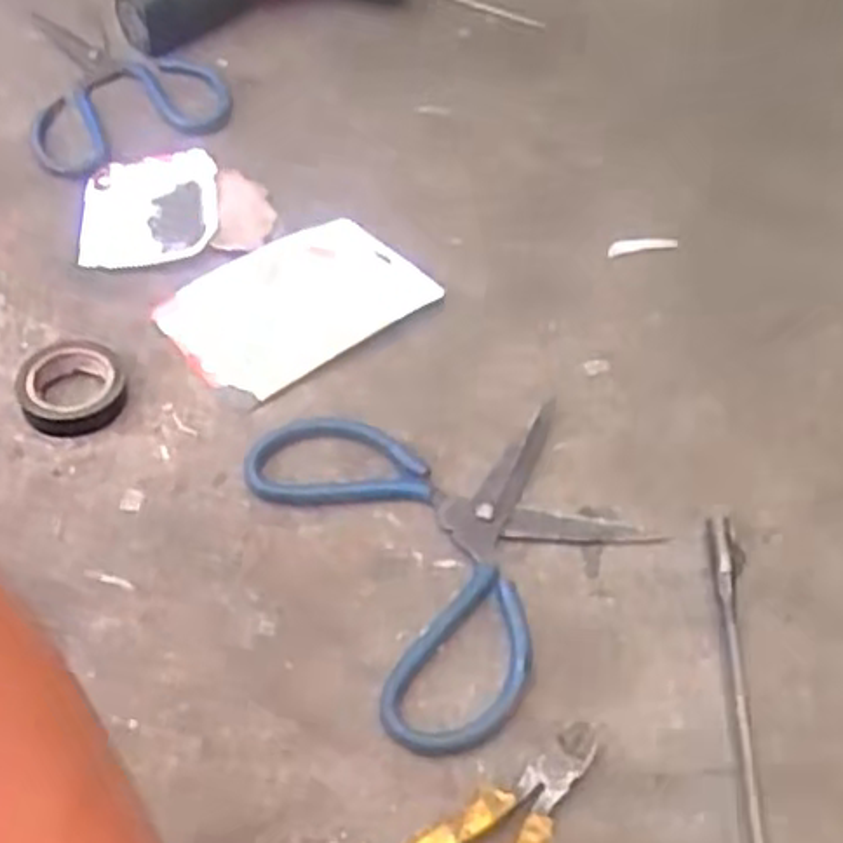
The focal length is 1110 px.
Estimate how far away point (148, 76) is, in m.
0.889
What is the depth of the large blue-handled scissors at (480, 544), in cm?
60.1
